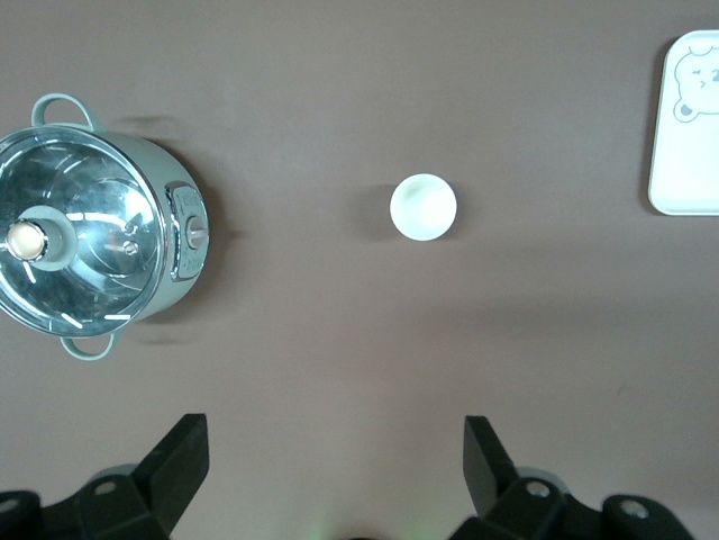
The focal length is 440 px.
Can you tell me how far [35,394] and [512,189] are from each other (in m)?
0.787

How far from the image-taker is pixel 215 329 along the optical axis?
0.644m

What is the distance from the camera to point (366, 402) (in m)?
0.648

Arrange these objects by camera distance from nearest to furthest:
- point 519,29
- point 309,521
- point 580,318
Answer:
point 519,29 < point 580,318 < point 309,521

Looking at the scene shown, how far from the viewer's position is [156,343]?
2.145 ft

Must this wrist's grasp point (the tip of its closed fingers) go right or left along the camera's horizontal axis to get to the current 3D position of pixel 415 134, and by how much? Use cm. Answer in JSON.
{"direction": "right", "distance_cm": 7.9}

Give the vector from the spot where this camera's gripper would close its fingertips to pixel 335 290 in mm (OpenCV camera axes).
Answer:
(-29, -40, 457)

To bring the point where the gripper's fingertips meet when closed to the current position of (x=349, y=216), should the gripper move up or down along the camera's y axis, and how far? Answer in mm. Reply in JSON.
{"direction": "up", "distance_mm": 143}

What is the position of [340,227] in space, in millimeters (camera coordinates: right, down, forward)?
(-31, -65, 605)

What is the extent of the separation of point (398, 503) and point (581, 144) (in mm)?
585

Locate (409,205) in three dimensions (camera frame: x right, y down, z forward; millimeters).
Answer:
(57, -85, 534)

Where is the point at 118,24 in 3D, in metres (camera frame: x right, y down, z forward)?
(-0.325, -0.333, 0.574)

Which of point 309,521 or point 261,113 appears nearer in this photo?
point 261,113

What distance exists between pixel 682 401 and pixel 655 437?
0.212 ft

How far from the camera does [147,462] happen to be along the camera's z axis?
0.386 feet

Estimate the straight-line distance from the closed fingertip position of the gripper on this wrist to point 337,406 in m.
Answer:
0.508

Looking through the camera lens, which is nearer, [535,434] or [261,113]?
[261,113]

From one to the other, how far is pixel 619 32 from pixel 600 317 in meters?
0.368

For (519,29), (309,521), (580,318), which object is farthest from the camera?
(309,521)

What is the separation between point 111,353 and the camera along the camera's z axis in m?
0.662

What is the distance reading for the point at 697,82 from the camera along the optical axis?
21.19 inches

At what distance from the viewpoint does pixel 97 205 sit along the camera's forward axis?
546 mm

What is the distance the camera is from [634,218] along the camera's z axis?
22.71 inches

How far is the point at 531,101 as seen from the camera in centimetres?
55.9

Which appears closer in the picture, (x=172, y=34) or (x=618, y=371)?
(x=172, y=34)

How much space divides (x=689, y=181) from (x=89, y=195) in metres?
0.765

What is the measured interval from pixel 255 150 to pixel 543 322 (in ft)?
1.524
